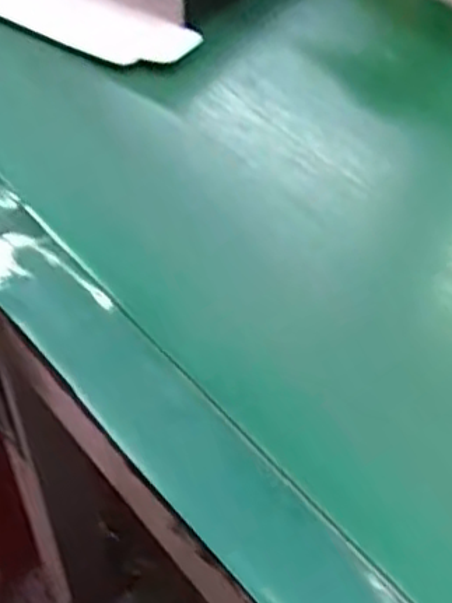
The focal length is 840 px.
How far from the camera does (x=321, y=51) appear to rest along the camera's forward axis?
2.502 ft

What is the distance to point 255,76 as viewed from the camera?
0.724 m

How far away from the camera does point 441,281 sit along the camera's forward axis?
2.774ft

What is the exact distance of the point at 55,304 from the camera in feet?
1.575

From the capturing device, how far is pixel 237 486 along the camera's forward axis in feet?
1.269
